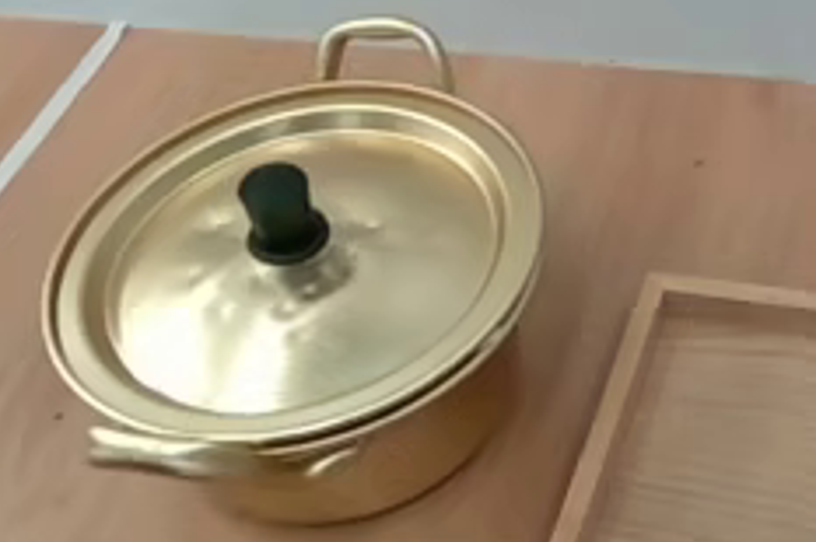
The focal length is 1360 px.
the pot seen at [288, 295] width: 6.8 in
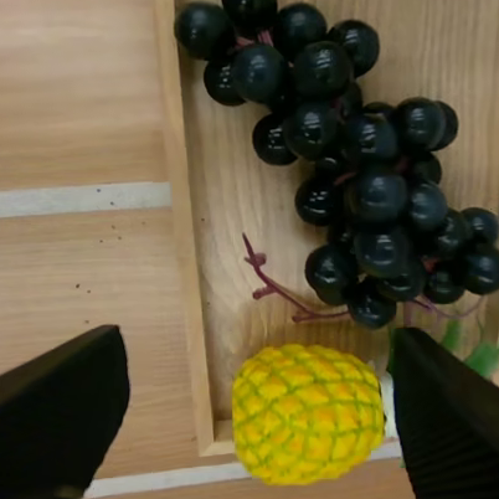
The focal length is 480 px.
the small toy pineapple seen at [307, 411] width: 2.5 in
